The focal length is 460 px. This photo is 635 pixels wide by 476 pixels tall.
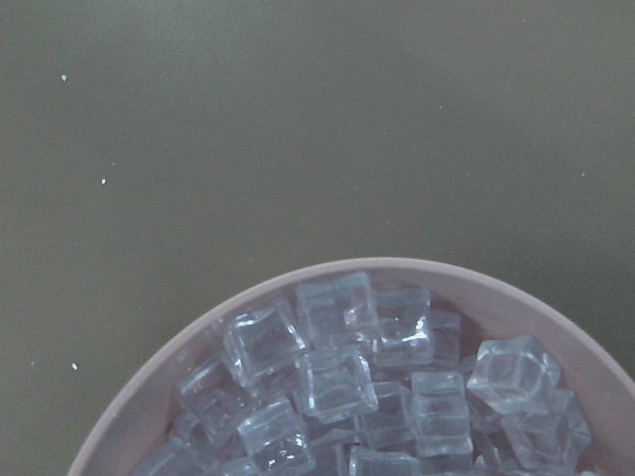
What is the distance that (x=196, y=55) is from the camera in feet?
0.861

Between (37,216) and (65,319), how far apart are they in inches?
2.19

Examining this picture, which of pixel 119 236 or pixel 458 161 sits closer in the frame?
pixel 119 236

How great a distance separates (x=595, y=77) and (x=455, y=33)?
0.091 meters

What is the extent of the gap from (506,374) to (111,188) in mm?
207

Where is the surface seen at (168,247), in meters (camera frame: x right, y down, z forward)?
(-0.078, 0.003, 0.240)

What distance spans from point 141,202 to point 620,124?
0.284 metres

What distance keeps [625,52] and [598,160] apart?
0.079 m

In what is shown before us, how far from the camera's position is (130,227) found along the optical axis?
9.43 inches

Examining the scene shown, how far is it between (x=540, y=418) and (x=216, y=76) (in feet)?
0.753

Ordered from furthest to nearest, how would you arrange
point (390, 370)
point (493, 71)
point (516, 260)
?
point (493, 71) > point (516, 260) > point (390, 370)

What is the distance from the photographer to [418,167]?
26.1cm

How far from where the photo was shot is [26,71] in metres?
0.251

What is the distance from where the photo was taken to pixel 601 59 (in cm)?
28.7

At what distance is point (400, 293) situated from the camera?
0.530ft

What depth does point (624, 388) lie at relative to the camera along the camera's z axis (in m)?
0.155

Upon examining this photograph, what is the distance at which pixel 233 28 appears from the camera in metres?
0.268

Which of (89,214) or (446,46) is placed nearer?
(89,214)

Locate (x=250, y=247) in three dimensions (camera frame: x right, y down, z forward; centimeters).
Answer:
(-3.6, 0.4, 24.4)

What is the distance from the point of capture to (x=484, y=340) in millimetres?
182

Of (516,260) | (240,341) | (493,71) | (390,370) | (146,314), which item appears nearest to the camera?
(240,341)

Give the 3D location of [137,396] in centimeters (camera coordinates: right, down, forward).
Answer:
(-5.5, 4.7, 14.0)

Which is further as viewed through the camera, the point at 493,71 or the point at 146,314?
the point at 493,71
